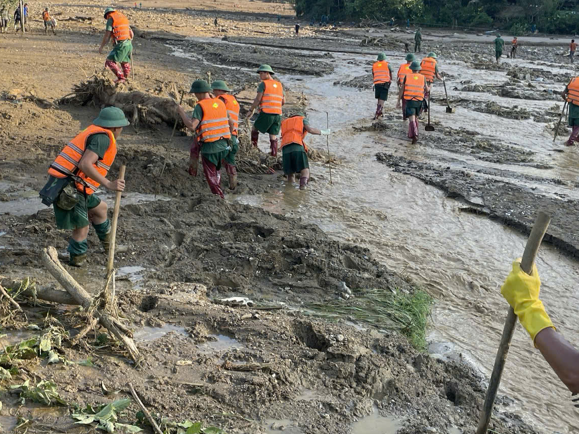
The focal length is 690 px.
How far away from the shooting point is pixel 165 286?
6.17 meters

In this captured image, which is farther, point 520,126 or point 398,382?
point 520,126

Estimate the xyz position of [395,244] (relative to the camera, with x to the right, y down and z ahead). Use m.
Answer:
(1.24, 0.32, 8.00)

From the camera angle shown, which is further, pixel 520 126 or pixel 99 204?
pixel 520 126

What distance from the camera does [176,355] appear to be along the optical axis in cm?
477

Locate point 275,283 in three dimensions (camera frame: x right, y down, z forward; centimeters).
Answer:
(-12, 61, 639)

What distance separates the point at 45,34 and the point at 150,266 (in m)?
27.1

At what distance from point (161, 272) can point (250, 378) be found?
239 centimetres

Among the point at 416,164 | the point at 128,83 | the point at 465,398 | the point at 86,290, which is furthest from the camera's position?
the point at 128,83

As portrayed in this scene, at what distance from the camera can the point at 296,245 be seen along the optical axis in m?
7.21

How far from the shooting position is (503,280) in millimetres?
7366

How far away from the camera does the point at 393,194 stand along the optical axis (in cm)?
1016

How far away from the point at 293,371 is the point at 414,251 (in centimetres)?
354

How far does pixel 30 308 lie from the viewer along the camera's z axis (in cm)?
533

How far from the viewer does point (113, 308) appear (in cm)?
489

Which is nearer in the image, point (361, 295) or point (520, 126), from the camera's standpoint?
point (361, 295)

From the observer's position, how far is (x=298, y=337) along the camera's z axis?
5215 mm

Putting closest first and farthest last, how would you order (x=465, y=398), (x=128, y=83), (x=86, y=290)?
(x=465, y=398)
(x=86, y=290)
(x=128, y=83)

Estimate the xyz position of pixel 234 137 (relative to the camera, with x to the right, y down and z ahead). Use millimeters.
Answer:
(-761, -1126, 9820)

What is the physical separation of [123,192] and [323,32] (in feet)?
142

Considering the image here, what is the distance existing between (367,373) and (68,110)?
1094 cm

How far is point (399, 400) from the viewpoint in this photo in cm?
447

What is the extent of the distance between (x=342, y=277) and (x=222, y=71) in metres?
17.0
